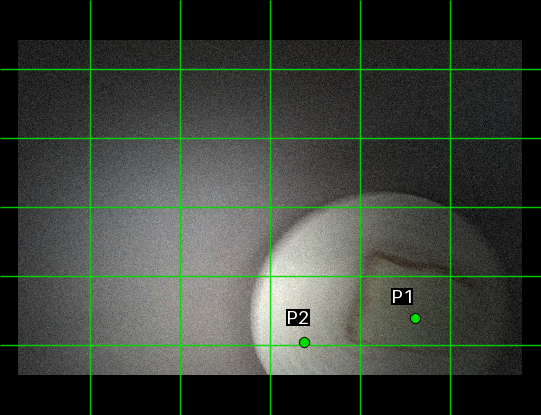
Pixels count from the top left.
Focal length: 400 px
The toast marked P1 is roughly 6.0 in across.
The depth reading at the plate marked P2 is 18.9 in.
